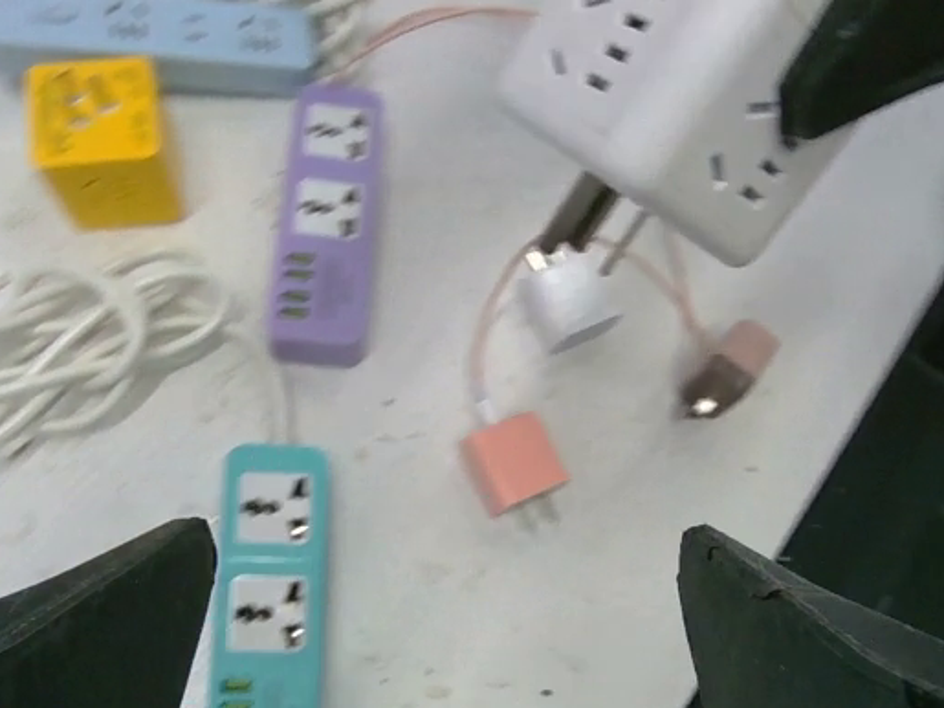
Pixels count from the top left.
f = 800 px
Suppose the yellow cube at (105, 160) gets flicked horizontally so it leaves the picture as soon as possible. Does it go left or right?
left
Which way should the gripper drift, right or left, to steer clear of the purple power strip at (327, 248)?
right
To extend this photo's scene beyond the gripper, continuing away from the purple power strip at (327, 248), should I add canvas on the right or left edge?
right
